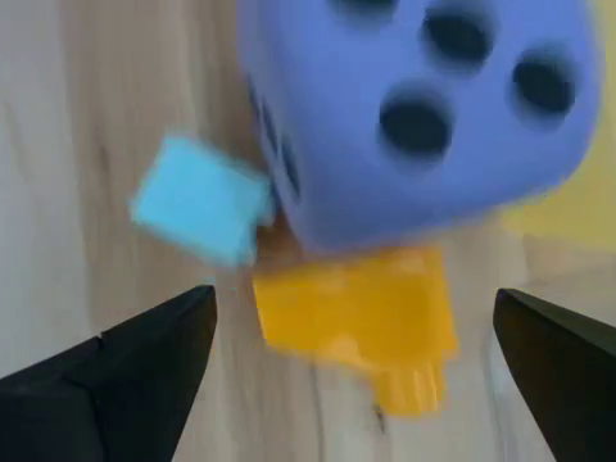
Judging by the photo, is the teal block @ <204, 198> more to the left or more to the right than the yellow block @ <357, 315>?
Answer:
Left
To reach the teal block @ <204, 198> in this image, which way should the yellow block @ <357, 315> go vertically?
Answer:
Up
